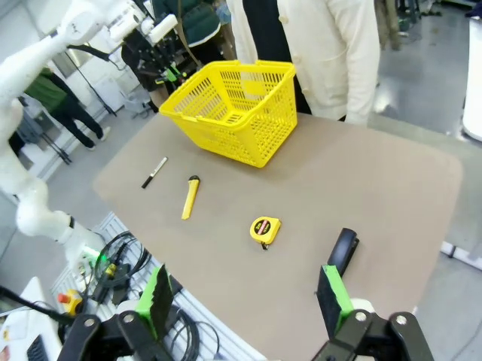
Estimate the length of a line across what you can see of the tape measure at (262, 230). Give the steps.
Actual size ≈ 5.8 cm
Opposite edges: (258, 242), (269, 217)
Apparent size = √((269 - 258)² + (242 - 217)²) = 27 px
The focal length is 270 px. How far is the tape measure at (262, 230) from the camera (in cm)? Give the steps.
Depth = focal length × actual size / apparent size = 270 × 5.8 / 27 = 58.0 cm
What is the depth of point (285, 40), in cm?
64.7
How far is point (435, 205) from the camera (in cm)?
44.7
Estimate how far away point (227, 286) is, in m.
0.594
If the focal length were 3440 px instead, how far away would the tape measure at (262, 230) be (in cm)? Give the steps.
Depth = focal length × actual size / apparent size = 3440 × 5.8 / 27 = 739.0 cm
